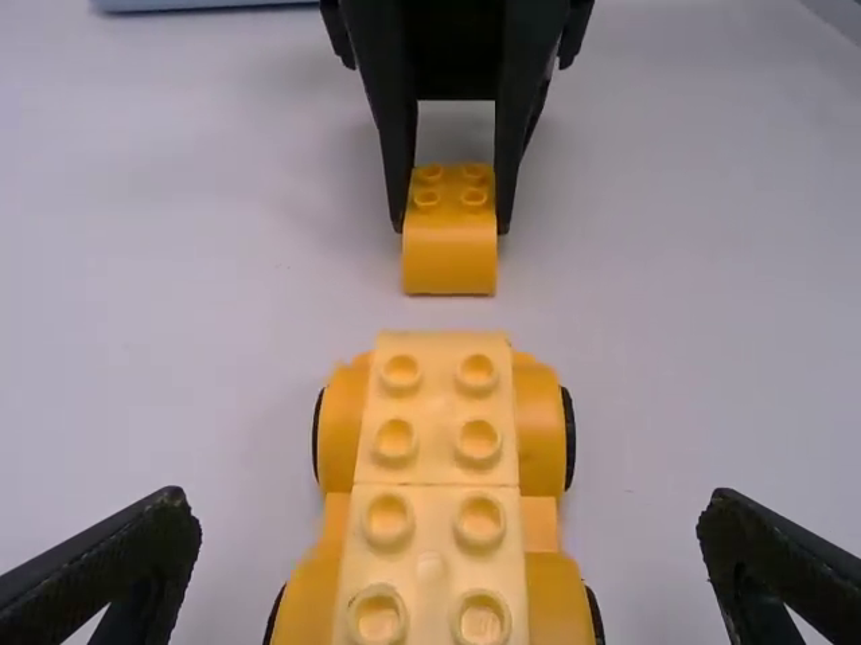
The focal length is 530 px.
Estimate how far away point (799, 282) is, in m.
0.187
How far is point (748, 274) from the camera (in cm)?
19.0
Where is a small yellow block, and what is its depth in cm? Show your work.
Position in the image: (450, 221)
Opposite edges: (404, 229), (495, 229)
Apparent size = 495 - 404 = 91 px
Real size ≈ 3.0 cm
Distance = focal length · real size / apparent size = 530 · 3.0 / 91 = 17.5 cm
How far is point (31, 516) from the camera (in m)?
0.136
